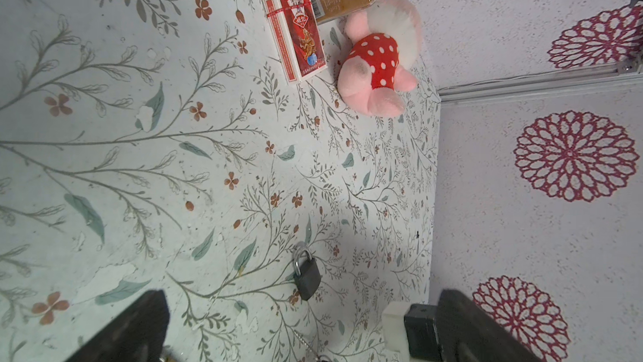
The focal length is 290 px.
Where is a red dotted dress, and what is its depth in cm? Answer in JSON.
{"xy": [377, 49], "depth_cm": 37.1}
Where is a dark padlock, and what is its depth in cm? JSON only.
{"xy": [308, 276], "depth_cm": 31.2}
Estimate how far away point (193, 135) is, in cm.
22.7
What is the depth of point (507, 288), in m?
0.65
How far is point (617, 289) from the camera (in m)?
0.55
